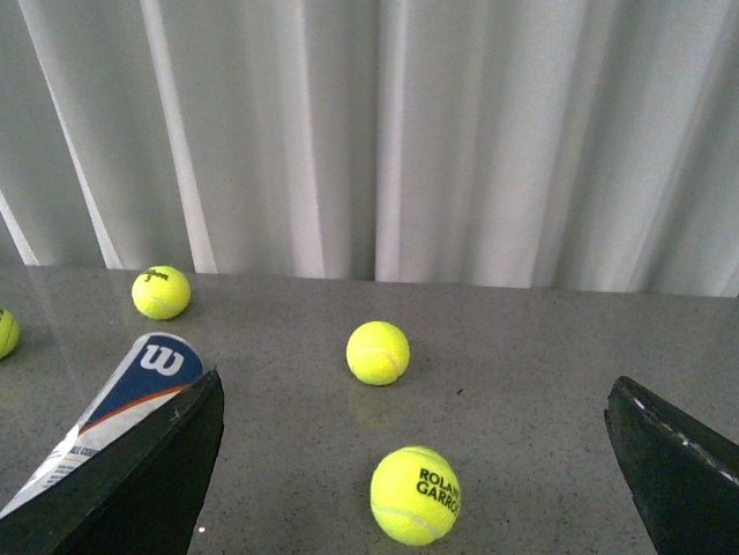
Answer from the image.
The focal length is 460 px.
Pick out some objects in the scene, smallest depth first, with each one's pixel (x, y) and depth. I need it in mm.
yellow tennis ball: [416, 495], 324 mm
yellow tennis ball: [378, 353], 470 mm
yellow tennis ball: [9, 328], 528 mm
yellow tennis ball: [161, 293], 573 mm

